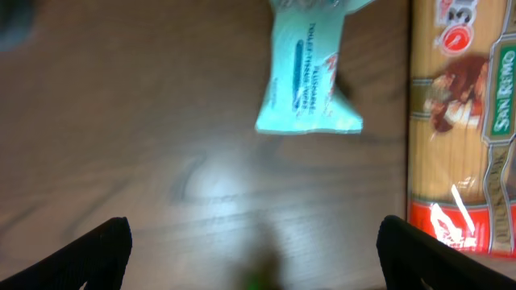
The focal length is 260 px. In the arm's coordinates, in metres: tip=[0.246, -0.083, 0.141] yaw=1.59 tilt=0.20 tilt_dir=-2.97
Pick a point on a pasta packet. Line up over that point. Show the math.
Pasta packet: at (463, 69)
Going straight down, the gripper lands at: (261, 142)
Error right in the picture ≈ 0.146 m
Error up in the picture ≈ 0.065 m
Picture right, in the arm's axes = (cos(yaw), sin(yaw)) = (cos(1.59), sin(1.59)) = (-0.019, 1.000)
Picture up, in the arm's axes = (-sin(yaw), cos(yaw)) = (-1.000, -0.019)
Move = error right × picture right + error up × picture up = 0.146 × (-0.019, 1.000) + 0.065 × (-1.000, -0.019) = (-0.068, 0.145) m
Target = tip + move = (0.246, -0.083) + (-0.068, 0.145) = (0.178, 0.062) m
Distance to move = √((-0.068)² + 0.145²) = 0.160 m
Lined up before moving (within 0.02 m)? 0.160 ≥ 0.02, so no
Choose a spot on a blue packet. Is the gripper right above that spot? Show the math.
Blue packet: at (307, 107)
Going straight down, the gripper lands at: (261, 142)
Error right in the picture ≈ 0.036 m
Error up in the picture ≈ 0.036 m
Picture right, in the arm's axes = (cos(yaw), sin(yaw)) = (cos(1.59), sin(1.59)) = (-0.019, 1.000)
Picture up, in the arm's axes = (-sin(yaw), cos(yaw)) = (-1.000, -0.019)
Move = error right × picture right + error up × picture up = 0.036 × (-0.019, 1.000) + 0.036 × (-1.000, -0.019) = (-0.037, 0.035) m
Target = tip + move = (0.246, -0.083) + (-0.037, 0.035) = (0.209, -0.048) m
Distance to move = √((-0.037)² + 0.035²) = 0.051 m
Lined up (within 0.02 m)? 0.051 ≥ 0.02, so no
